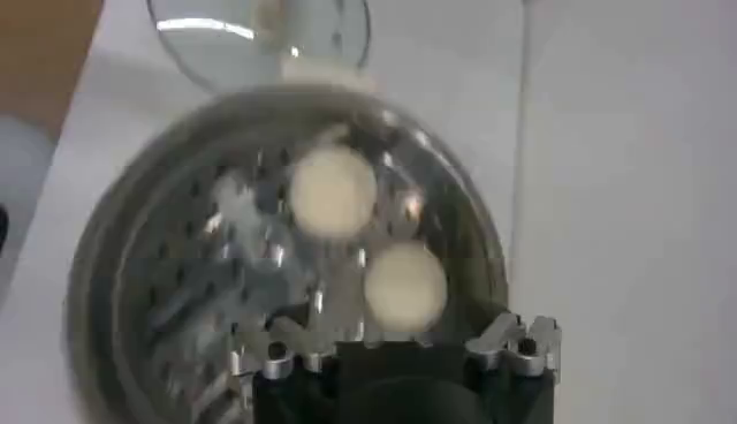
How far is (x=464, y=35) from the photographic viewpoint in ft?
2.004

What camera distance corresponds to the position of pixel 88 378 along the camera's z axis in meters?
0.200

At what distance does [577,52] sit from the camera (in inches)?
21.48

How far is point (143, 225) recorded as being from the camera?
0.278 meters

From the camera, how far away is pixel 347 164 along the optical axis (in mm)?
299

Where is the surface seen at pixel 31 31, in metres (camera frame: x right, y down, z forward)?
(-0.816, -0.446, 0.895)

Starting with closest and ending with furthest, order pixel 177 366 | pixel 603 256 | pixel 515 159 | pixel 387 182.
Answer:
pixel 177 366 < pixel 387 182 < pixel 603 256 < pixel 515 159

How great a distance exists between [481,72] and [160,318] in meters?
0.568

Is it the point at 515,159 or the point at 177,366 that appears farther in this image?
the point at 515,159

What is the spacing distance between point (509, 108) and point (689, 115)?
0.856 ft

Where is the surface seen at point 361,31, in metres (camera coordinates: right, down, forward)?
(-0.015, -0.268, 0.541)

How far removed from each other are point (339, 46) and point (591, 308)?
0.472m

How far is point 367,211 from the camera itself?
12.06 inches

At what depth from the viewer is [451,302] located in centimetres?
33.8

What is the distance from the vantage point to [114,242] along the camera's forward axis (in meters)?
0.245

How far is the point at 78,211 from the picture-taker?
39.9cm

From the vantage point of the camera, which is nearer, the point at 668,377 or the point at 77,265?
the point at 77,265

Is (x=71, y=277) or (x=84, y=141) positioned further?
(x=84, y=141)

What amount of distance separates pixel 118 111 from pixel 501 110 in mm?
539

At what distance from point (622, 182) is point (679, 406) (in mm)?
238

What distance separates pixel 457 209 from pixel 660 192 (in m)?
0.251

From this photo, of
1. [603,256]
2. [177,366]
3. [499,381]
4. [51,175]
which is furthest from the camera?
[603,256]

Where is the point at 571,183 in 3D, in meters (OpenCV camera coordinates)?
(0.274, -0.046, 0.511)
